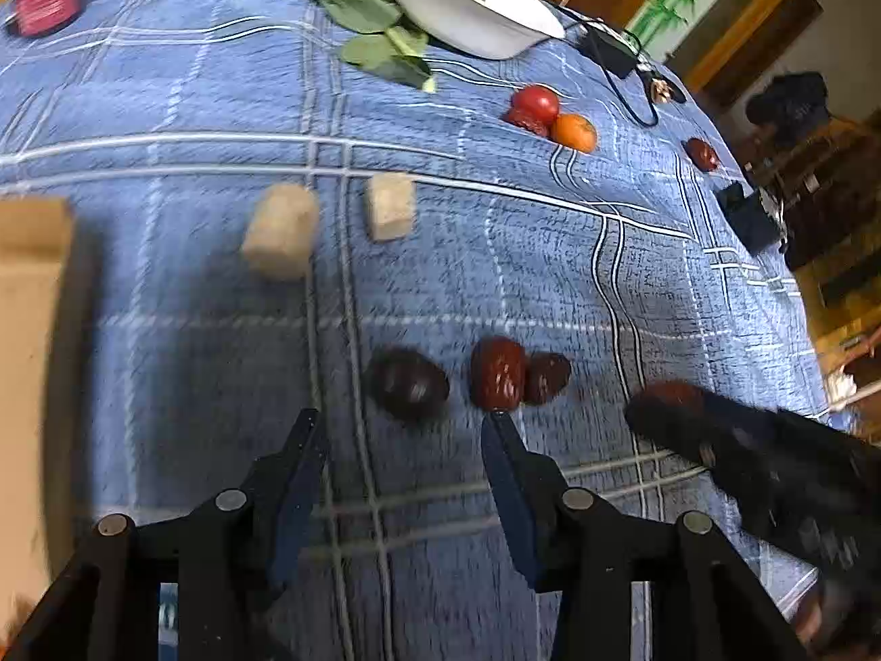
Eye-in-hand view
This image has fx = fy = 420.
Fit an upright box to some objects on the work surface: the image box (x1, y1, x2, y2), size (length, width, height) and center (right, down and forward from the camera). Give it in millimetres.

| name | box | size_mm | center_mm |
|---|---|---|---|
| beige cube | [241, 183, 319, 281] | [29, 25, 23] | [-59, -35, 144] |
| dark brown date | [367, 347, 449, 422] | [29, 21, 15] | [-13, 20, 147] |
| dark brown date | [471, 337, 526, 411] | [28, 19, 15] | [21, 18, 162] |
| beige cube | [366, 173, 415, 242] | [22, 17, 25] | [-22, -49, 165] |

